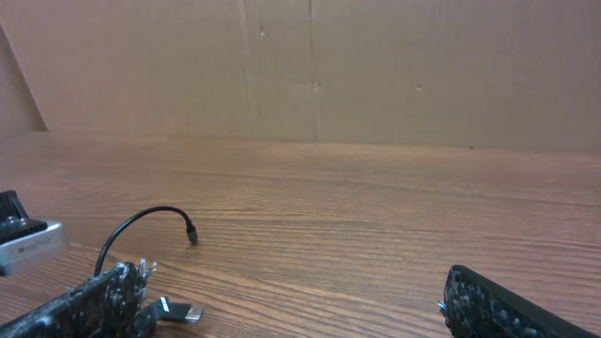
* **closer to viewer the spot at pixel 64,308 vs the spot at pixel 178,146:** spot at pixel 64,308
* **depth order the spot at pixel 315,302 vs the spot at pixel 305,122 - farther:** spot at pixel 305,122
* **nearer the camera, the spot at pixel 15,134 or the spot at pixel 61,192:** spot at pixel 61,192
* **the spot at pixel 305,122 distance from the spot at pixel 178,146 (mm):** 293
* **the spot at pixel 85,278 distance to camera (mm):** 348
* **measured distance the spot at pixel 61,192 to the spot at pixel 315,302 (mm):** 510
